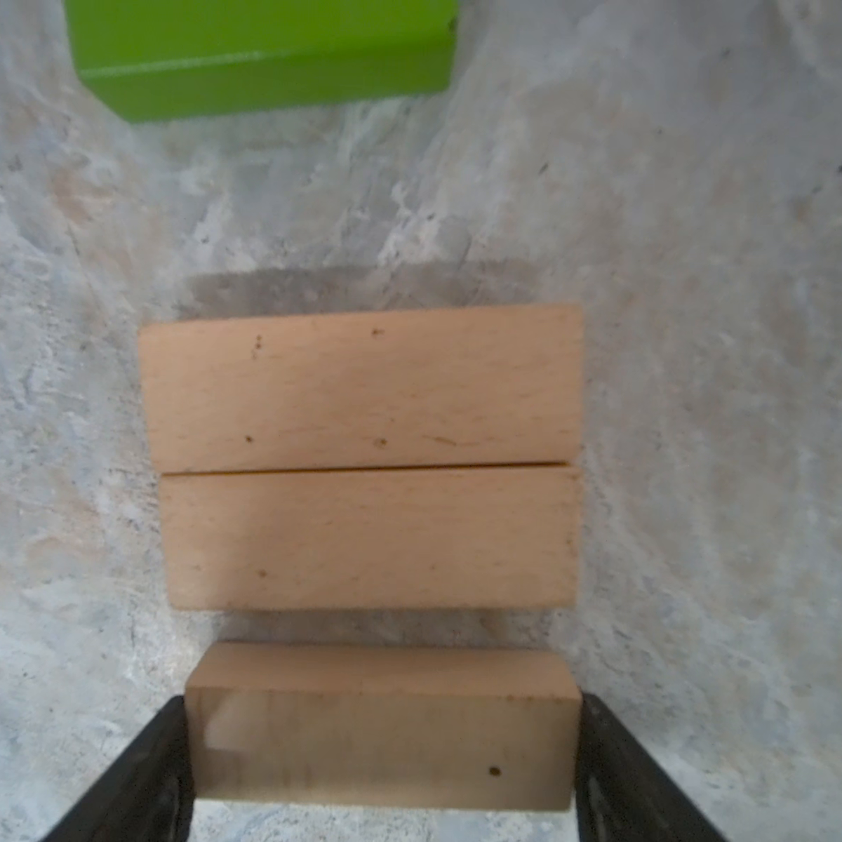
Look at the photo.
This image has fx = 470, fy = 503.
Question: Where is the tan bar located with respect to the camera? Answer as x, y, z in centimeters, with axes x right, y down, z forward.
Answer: 0.0, 4.7, 8.9

